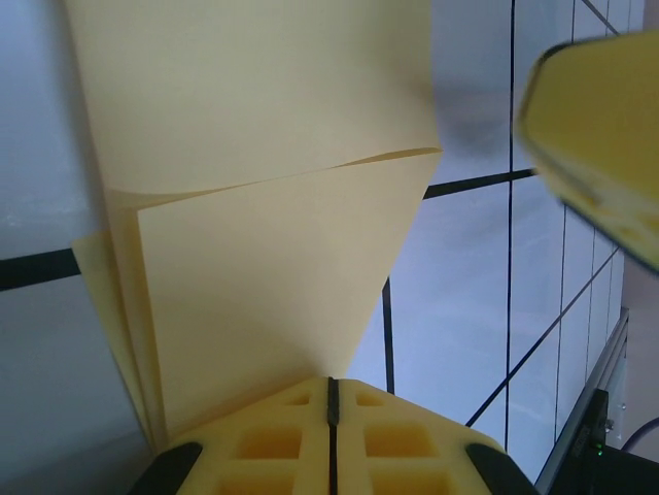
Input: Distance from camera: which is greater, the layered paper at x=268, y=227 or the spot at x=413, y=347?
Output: spot at x=413, y=347
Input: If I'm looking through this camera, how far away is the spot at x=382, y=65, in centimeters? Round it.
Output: 11
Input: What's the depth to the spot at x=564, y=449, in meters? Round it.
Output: 0.31
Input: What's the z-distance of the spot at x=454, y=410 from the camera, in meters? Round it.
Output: 0.16
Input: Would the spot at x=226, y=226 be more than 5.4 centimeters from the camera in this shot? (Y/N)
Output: Y
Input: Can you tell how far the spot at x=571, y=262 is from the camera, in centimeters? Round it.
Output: 29
